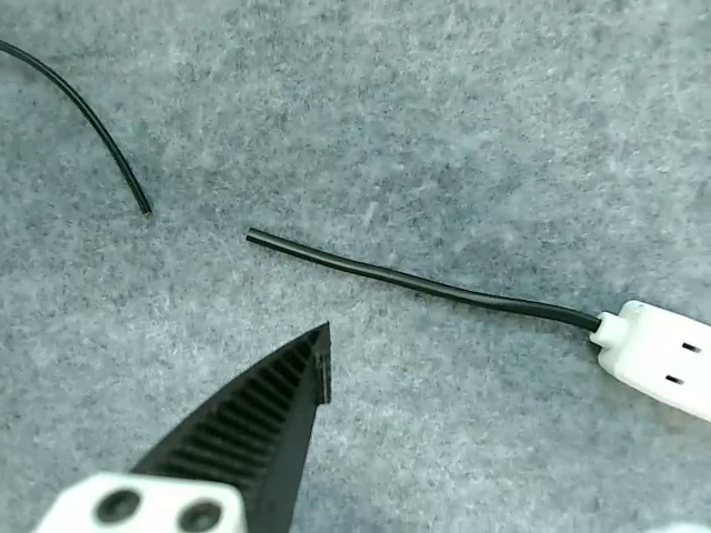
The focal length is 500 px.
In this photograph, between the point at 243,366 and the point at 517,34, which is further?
the point at 243,366

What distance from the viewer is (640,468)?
0.619ft

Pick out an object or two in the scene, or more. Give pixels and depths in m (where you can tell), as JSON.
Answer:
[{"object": "corded socket", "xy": [661, 360], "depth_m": 0.166}, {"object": "cut cord", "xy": [444, 289]}]

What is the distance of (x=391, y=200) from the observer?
184 millimetres

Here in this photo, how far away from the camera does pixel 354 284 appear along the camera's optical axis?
7.41 inches

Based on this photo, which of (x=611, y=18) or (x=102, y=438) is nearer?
(x=611, y=18)

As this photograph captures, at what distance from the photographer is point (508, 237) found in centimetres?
18.2

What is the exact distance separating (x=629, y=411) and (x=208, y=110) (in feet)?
0.627

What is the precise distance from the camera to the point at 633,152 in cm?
17.5

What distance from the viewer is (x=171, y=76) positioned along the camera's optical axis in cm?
18.5

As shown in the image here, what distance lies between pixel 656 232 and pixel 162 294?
18.3 centimetres

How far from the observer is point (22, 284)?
0.200m

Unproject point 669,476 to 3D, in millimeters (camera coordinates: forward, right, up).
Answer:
(188, 118, -79)

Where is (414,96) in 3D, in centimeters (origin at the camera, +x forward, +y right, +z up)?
(17.8, 2.1, 6.1)

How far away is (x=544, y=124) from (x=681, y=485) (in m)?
0.144

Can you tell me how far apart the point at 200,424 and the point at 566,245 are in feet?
0.462

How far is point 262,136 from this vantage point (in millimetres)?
185
